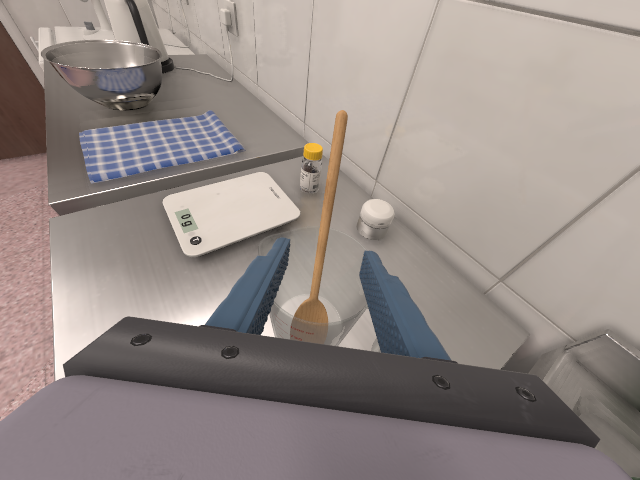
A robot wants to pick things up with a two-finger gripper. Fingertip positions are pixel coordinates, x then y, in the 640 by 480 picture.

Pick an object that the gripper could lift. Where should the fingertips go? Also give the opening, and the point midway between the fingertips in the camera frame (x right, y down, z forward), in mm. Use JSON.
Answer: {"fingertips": [[354, 212], [395, 227]], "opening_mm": 82, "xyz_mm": [106, -39, 481]}

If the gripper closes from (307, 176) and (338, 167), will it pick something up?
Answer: No

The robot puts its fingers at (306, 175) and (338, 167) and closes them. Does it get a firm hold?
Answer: No

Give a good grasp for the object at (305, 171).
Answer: [[297, 160], [326, 163]]

